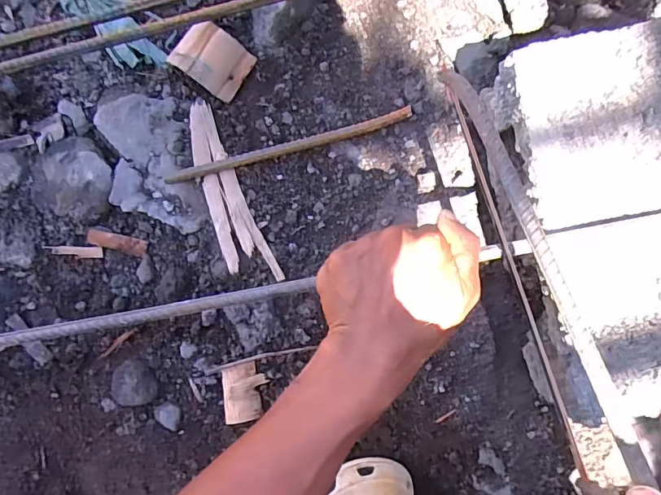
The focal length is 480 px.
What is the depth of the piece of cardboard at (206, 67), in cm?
47.1
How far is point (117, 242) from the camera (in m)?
0.471
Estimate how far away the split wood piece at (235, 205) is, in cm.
46.8
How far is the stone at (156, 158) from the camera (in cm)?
46.9
